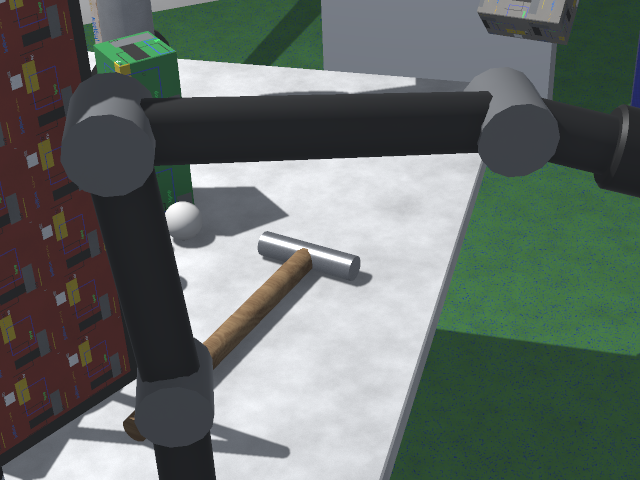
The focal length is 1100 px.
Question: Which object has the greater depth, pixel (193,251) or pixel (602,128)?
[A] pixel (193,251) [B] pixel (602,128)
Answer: A

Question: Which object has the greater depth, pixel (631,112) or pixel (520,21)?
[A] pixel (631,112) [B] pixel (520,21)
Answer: B

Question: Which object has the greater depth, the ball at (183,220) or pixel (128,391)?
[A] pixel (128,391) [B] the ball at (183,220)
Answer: B

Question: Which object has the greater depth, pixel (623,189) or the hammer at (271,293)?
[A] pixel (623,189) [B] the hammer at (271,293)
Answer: B

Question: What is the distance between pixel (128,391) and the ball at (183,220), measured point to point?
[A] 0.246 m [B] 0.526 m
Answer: A

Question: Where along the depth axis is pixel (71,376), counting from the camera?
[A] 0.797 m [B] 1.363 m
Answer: A

